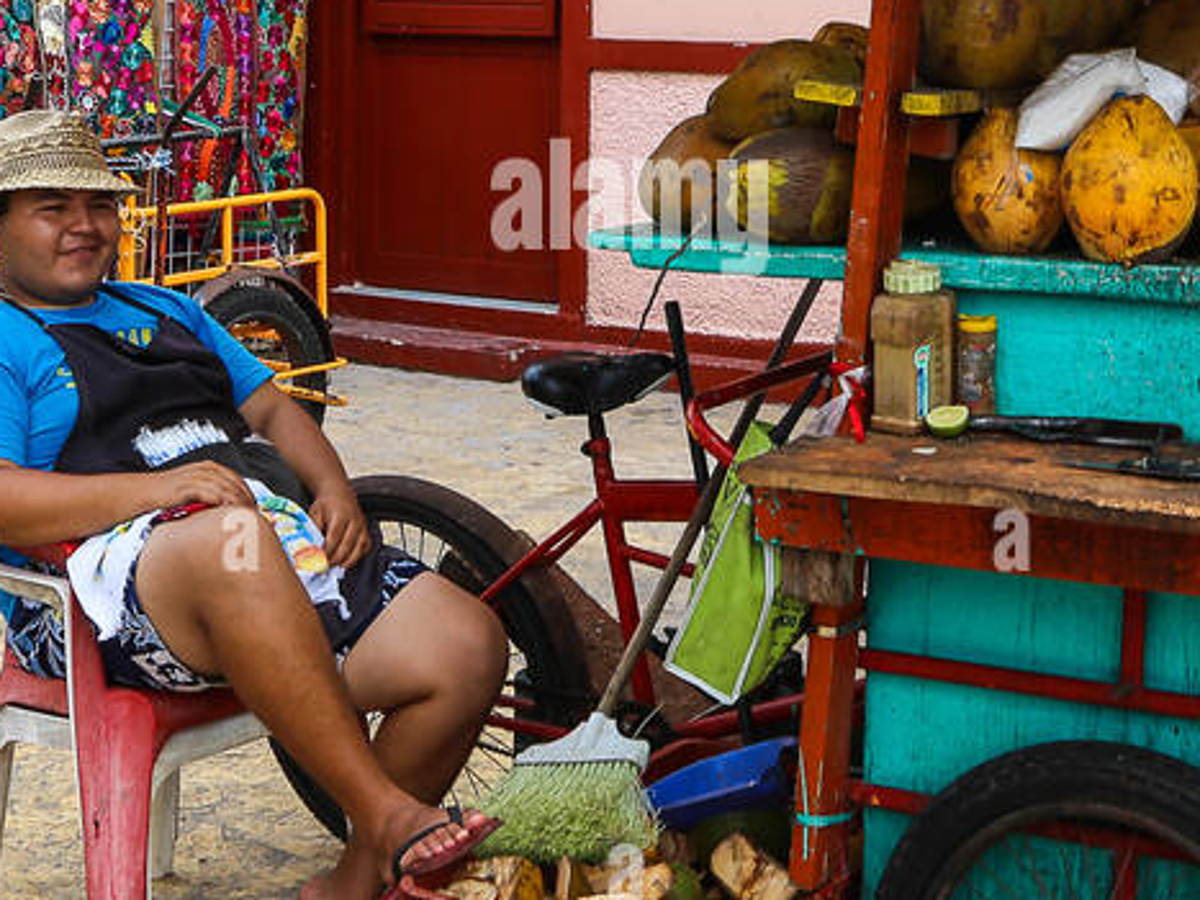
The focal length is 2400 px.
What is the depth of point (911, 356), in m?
3.633
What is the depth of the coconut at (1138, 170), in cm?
357.6
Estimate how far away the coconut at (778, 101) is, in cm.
408.2
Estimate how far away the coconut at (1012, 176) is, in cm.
369.3
